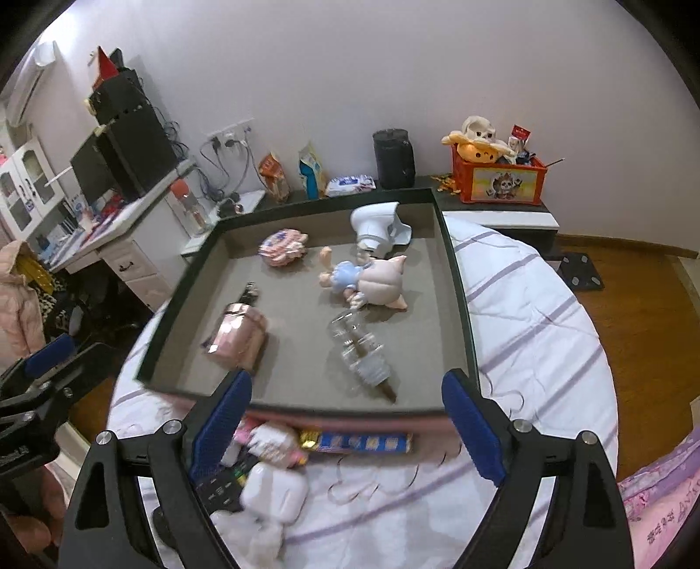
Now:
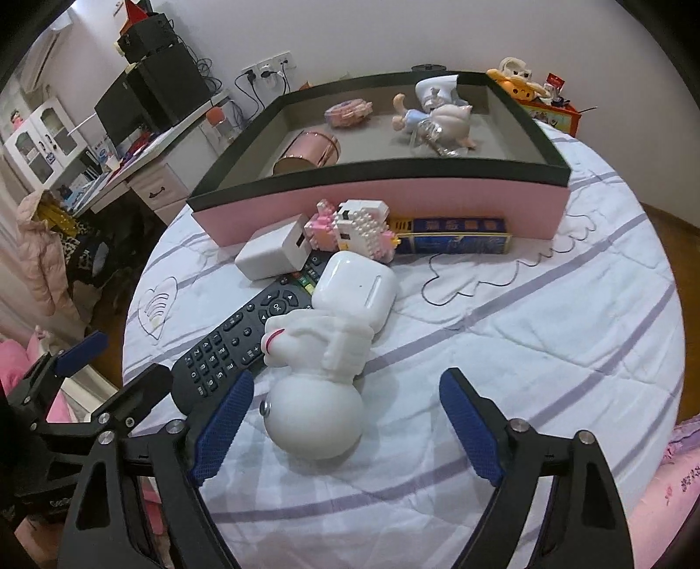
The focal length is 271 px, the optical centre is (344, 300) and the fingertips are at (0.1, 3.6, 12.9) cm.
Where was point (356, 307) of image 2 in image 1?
[272, 512]
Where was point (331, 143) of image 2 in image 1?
[255, 324]
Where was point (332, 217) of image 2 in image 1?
[251, 435]
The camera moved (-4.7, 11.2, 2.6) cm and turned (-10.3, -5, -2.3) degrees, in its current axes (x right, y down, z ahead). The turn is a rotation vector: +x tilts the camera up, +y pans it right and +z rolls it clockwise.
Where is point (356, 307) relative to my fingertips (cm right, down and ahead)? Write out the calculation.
In image 1: (272, 512)
Lens distortion: too large to triangulate
Estimated depth ≈ 13.9 cm
Right of the camera = (x − centre x) × depth ÷ focal length = (356 − 344) × 13.9 ÷ 271 = 0.6 cm
Down from the camera = (y − centre y) × depth ÷ focal length = (307 − 300) × 13.9 ÷ 271 = 0.4 cm
Offset = (right, down, depth) − fingertips = (0.6, 0.4, 13.9) − (0.1, 3.6, 12.9) = (0.5, -3.2, 1.0) cm
Between the fingers? no
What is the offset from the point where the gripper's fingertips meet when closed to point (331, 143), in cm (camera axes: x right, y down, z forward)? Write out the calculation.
In image 1: (255, 324)
Lens distortion: too large to triangulate
Estimated depth ≈ 20.6 cm
Right of the camera ≈ -1.1 cm
Down from the camera ≈ -13.6 cm
Offset = (right, down, depth) − fingertips = (-1.1, -13.6, 20.6) − (0.1, 3.6, 12.9) = (-1.2, -17.2, 7.7) cm
Between the fingers? no
